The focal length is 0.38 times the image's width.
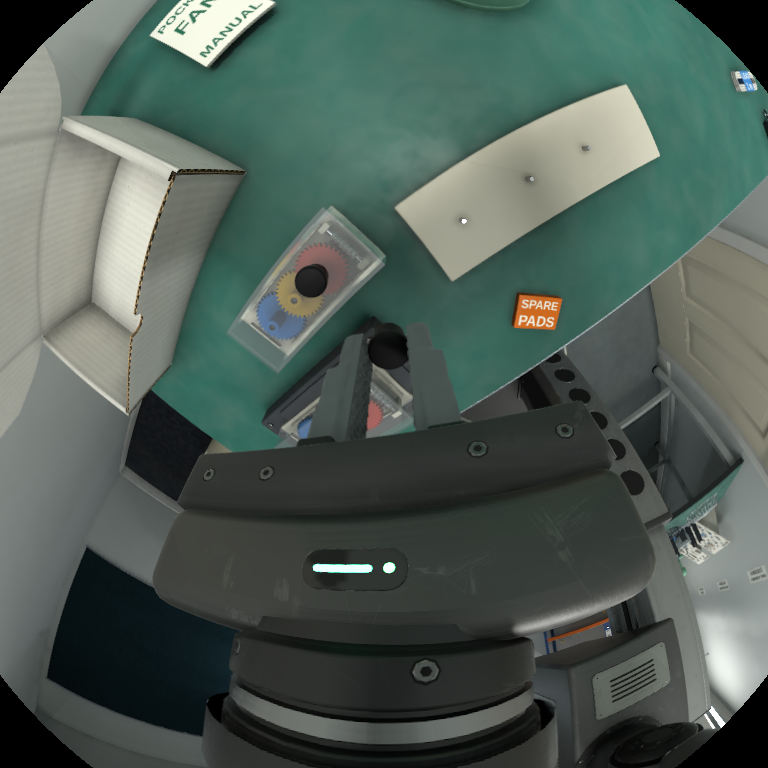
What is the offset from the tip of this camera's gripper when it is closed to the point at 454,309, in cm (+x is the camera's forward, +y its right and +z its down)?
(8.9, 5.8, -4.4)

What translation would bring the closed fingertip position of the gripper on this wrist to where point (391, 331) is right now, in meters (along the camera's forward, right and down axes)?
(-0.010, 0.001, -0.005)

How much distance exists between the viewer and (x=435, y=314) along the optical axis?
0.244 metres

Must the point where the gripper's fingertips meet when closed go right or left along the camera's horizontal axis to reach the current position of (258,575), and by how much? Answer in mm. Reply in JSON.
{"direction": "left", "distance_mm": 26}

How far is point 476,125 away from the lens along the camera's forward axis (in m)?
0.146

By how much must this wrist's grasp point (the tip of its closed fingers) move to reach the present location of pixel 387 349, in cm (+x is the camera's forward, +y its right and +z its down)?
(-0.7, -0.1, 0.3)

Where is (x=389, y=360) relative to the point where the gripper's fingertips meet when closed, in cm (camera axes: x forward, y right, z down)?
(-0.3, 0.0, 0.8)

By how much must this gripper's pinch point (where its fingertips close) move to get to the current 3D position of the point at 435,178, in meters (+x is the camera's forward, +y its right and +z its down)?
(0.019, 0.034, -0.127)

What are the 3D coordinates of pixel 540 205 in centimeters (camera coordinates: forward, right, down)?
(17.3, 12.2, -13.9)

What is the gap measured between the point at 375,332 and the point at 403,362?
2.2 centimetres

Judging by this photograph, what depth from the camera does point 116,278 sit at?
20.8 centimetres

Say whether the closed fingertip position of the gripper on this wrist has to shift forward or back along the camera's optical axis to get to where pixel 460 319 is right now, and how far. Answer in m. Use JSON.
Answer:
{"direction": "forward", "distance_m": 0.095}

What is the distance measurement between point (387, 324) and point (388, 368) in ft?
0.078

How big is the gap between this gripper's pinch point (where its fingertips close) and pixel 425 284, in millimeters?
104

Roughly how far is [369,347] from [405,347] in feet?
0.059

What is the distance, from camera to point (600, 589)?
2.8 cm

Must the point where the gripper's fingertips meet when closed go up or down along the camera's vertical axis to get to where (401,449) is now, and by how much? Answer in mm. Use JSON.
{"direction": "down", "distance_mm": 35}

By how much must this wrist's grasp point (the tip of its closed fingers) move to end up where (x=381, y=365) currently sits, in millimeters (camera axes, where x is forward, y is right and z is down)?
(-1, -4, 11)

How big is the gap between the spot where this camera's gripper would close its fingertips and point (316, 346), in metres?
0.133

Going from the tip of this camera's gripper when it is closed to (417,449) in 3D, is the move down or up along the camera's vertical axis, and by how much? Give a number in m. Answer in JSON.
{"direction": "down", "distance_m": 0.035}
